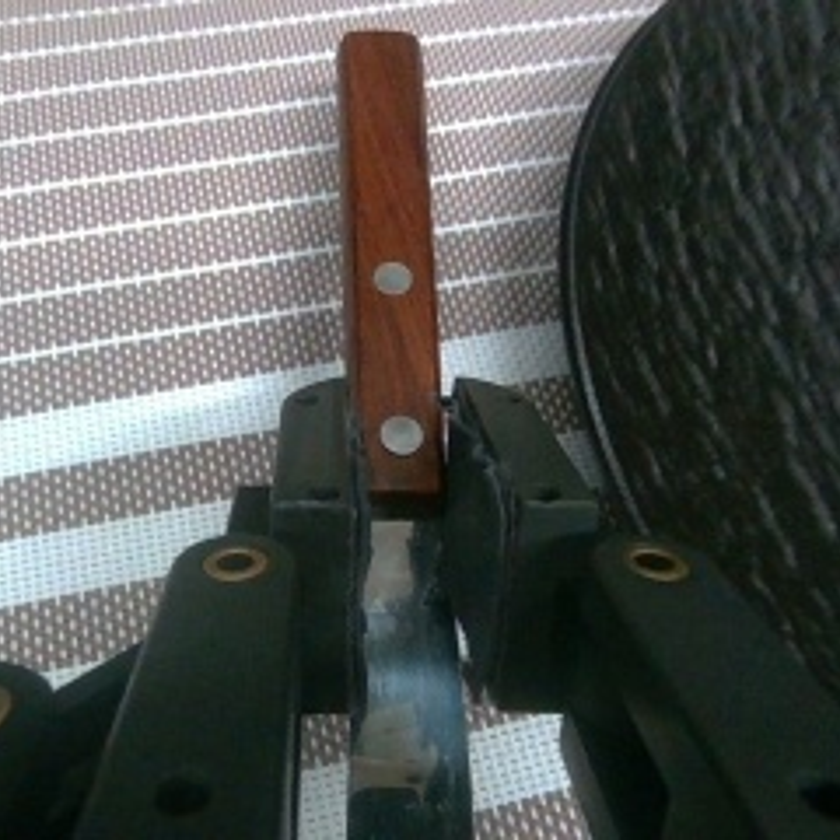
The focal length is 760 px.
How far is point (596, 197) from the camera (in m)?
0.131
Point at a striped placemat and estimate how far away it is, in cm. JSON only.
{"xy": [89, 148], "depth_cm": 16.0}
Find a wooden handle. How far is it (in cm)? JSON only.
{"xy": [383, 110], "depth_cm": 11.9}
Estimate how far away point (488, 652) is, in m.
0.078
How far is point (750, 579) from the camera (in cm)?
11.4
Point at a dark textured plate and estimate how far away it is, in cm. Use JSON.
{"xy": [817, 250], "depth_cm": 14.3}
